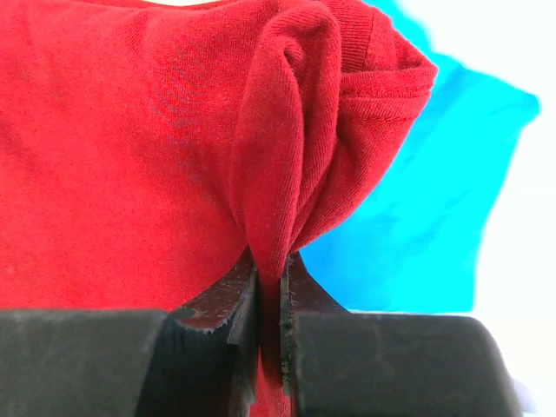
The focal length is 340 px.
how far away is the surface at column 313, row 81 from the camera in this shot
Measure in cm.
11.4 cm
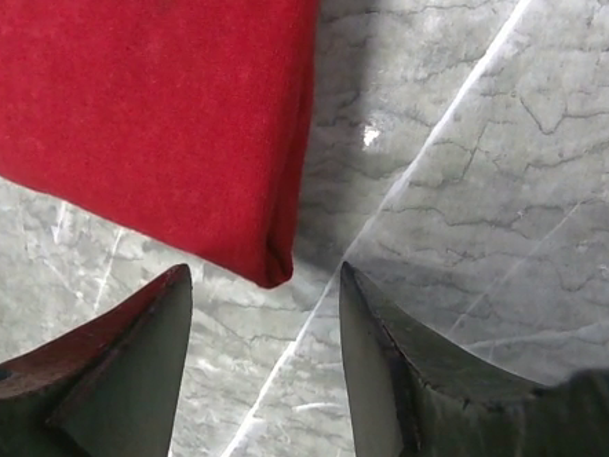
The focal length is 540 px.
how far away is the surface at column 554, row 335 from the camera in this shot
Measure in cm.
13.4 cm
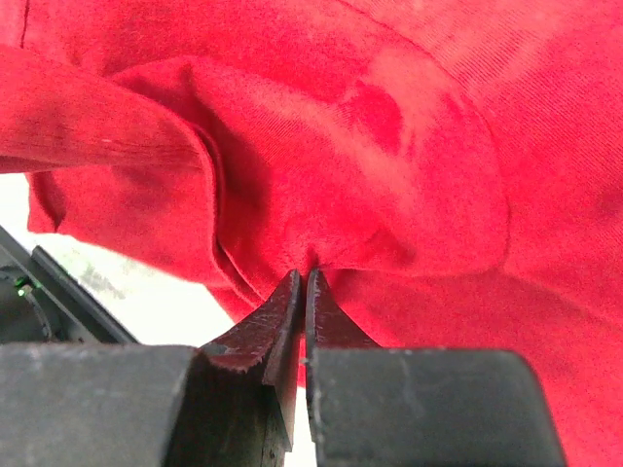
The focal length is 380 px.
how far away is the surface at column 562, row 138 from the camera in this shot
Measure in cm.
10.2 cm
